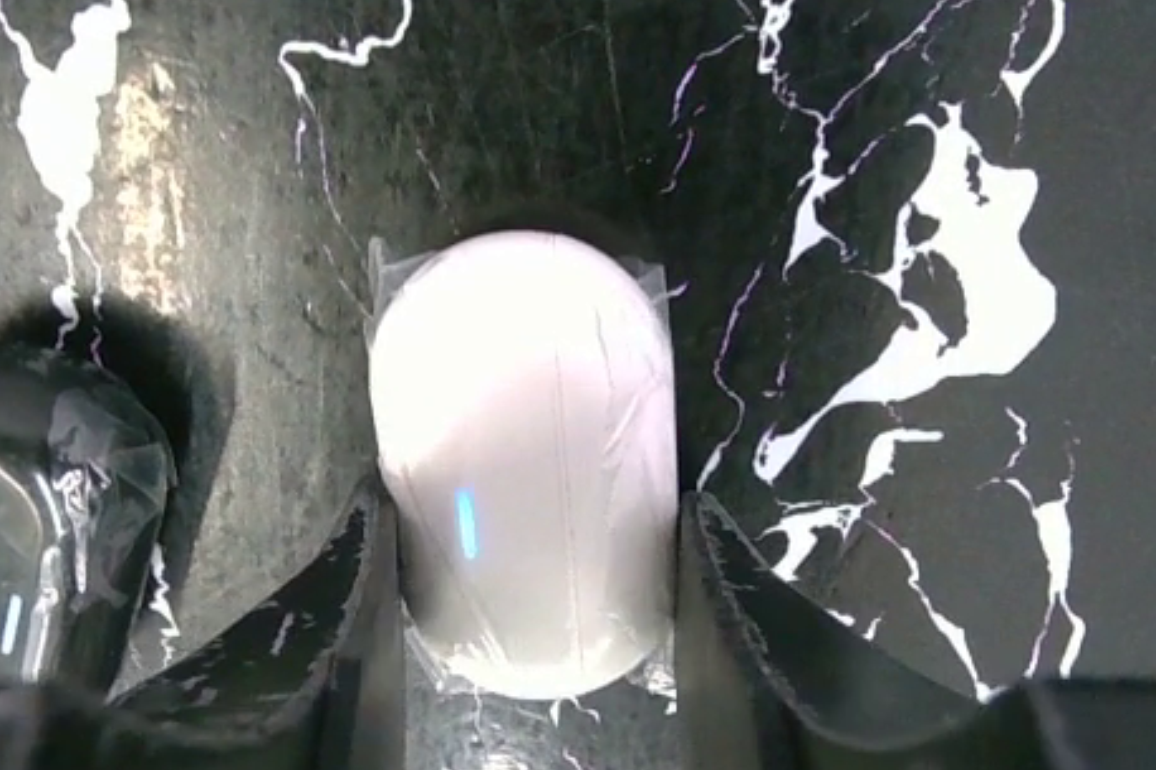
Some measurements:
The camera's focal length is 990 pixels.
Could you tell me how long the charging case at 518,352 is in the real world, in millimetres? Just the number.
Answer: 63
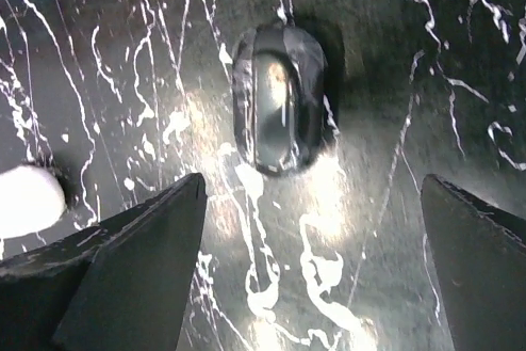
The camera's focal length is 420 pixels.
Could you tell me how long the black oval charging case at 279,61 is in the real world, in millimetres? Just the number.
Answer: 61
